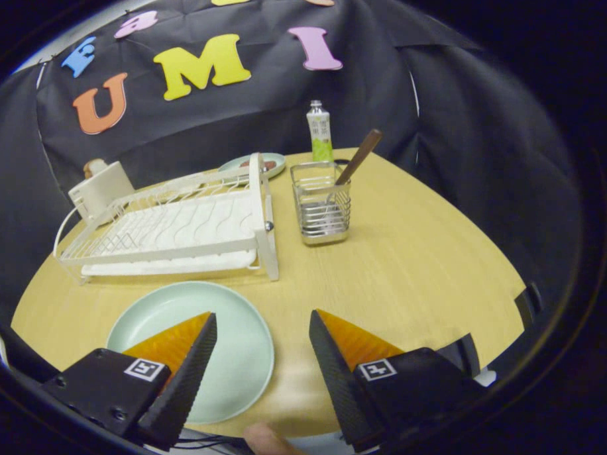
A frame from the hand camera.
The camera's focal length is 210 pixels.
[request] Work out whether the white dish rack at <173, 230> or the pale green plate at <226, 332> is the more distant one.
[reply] The white dish rack.
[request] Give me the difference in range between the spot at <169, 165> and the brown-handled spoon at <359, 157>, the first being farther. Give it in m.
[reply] 0.468 m.
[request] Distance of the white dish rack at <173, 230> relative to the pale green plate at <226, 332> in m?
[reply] 0.270 m.
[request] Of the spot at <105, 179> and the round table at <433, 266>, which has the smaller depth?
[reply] The round table at <433, 266>.
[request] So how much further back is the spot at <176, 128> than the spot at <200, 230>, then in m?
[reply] 0.281 m.
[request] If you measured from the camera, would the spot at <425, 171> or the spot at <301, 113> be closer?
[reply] The spot at <301, 113>.
